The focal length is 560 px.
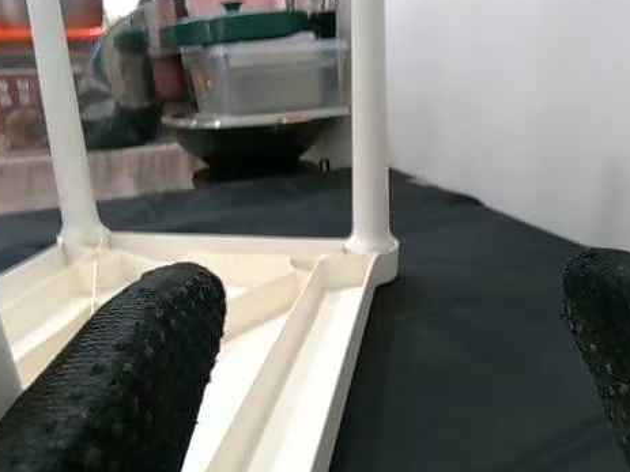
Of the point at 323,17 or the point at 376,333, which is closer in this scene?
the point at 376,333

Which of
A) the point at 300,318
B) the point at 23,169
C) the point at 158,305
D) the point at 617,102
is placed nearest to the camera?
the point at 158,305

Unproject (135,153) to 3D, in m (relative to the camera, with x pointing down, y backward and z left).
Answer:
(-0.156, -1.067, 0.336)

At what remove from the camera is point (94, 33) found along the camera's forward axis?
42.25 inches

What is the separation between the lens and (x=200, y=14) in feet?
3.559

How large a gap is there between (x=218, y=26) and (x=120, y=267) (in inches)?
21.96

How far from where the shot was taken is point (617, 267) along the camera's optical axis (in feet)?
0.278

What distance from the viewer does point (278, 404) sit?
1.005 ft

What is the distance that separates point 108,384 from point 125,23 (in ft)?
3.784

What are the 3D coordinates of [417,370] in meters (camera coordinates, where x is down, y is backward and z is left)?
(0.082, -0.336, -0.063)

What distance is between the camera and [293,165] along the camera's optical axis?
981mm

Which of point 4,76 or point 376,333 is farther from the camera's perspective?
point 4,76

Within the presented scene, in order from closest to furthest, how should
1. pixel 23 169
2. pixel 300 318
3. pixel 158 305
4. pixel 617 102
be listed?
pixel 158 305, pixel 300 318, pixel 617 102, pixel 23 169

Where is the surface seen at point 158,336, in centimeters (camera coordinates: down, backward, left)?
(1.3, -7.4, 2.0)

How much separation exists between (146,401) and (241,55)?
2.949 feet

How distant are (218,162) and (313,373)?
0.674 meters

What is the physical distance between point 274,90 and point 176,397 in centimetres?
89.8

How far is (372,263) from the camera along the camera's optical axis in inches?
16.97

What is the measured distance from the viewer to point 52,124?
50.2 centimetres

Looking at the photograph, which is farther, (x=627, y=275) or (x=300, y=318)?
(x=300, y=318)

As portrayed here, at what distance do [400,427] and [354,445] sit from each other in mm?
28

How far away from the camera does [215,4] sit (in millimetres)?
1069

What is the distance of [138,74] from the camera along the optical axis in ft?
3.656
